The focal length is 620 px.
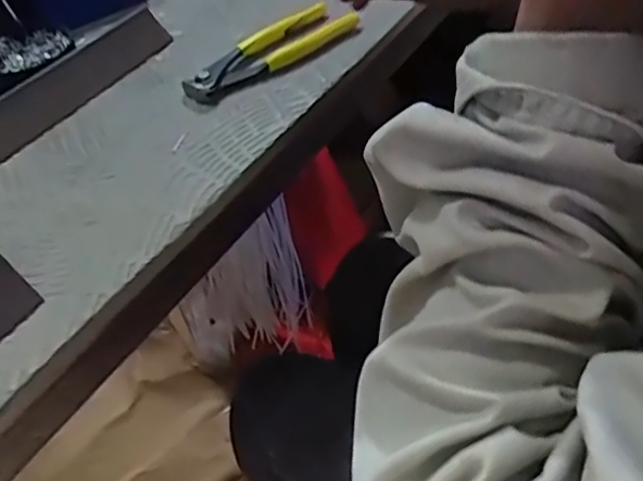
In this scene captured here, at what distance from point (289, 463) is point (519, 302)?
1.207 ft

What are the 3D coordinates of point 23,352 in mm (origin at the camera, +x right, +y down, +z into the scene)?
(-150, 56, 312)

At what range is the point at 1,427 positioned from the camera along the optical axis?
304 mm

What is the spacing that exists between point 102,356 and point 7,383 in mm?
60

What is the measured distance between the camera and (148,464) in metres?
0.976

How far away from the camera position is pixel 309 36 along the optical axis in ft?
1.692

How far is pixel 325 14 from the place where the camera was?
21.20 inches

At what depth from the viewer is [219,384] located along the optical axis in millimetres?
1128

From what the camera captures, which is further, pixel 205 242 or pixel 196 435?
pixel 196 435

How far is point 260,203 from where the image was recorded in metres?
0.444

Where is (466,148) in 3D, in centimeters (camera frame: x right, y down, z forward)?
(4.6, -2.9, 19.7)

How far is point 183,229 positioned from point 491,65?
0.228m

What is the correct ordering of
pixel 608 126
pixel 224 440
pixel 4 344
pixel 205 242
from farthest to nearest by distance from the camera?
pixel 224 440
pixel 205 242
pixel 4 344
pixel 608 126

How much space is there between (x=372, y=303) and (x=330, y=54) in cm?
26.4

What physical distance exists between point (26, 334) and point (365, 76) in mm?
330

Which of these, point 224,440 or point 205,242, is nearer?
point 205,242

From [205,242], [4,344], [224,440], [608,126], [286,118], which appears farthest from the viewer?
[224,440]

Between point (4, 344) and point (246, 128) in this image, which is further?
point (246, 128)

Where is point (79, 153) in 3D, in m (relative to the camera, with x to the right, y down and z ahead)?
(-0.168, -0.061, 0.433)

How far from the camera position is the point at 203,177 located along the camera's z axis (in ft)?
1.313

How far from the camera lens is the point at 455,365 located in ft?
0.661

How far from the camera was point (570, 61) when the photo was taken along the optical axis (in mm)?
174

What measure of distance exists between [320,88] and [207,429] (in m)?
0.746
